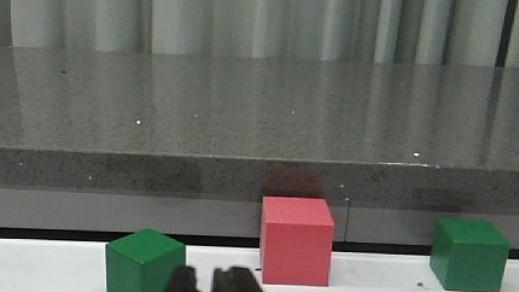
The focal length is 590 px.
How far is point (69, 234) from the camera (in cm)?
60.7
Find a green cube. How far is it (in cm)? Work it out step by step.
Location: (471, 250)
Endpoints: (467, 289), (471, 220)
Apparent size = √((471 − 467)² + (289 − 220)²) = 69 px
Actual size ≈ 6.4 cm
Distance from the camera = focal length × actual size ÷ apparent size = 590 × 6.4 ÷ 69 = 54.7 cm
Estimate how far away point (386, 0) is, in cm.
111.1
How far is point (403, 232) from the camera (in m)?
0.59
